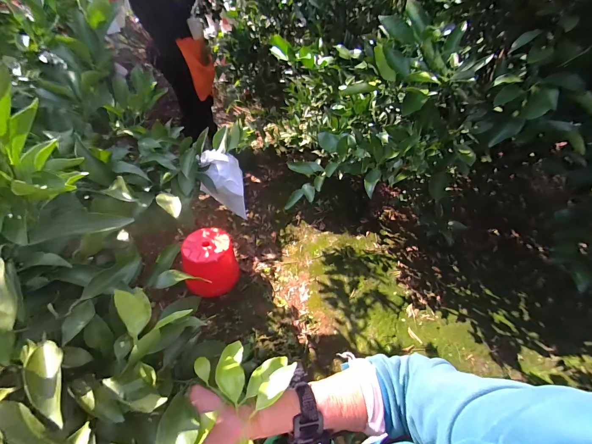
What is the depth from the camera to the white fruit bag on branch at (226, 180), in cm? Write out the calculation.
Edges: (203, 151), (246, 219)
True size across the line of sight ≈ 16.8 cm
Size in the image = √((246 − 203)² + (219 − 151)²) = 80 px
Focal length ≈ 280 px
Depth = focal length × true size ÷ size in the image = 280 × 16.8 ÷ 80 = 58.8 cm
